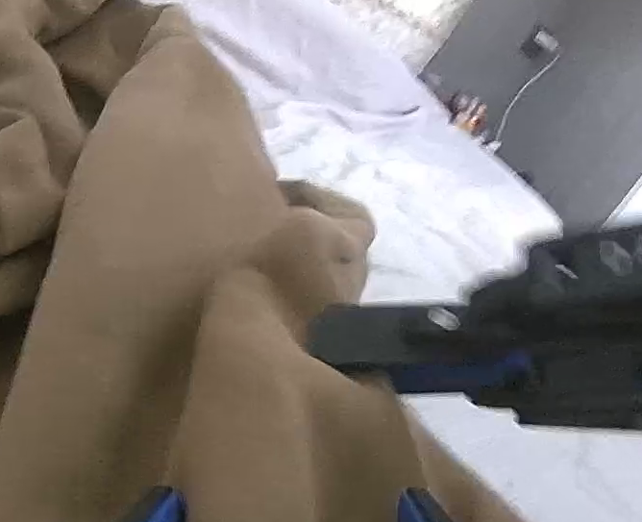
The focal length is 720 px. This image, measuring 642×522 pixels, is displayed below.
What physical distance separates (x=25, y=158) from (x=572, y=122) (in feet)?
6.30

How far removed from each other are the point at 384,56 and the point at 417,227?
0.43 m

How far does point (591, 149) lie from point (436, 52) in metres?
0.55

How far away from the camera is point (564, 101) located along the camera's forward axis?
1975 millimetres

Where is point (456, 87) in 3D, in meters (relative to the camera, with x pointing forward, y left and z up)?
(1.903, -0.371, 0.477)

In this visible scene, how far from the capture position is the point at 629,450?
1.963ft

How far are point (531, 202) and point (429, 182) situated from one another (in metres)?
0.26

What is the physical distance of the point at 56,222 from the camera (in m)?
0.29

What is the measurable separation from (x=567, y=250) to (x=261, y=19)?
0.82 m

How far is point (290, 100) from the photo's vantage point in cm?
94.7

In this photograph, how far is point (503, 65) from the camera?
1.95 meters

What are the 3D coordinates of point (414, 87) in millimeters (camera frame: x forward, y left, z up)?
(1233, -165, 308)

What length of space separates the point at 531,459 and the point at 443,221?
0.46 meters

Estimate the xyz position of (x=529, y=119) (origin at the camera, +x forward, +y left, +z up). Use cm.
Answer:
(204.0, -61.4, 42.6)

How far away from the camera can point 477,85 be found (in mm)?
1940

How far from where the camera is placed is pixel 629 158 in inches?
73.05

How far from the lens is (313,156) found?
0.81 metres

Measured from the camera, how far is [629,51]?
6.090ft
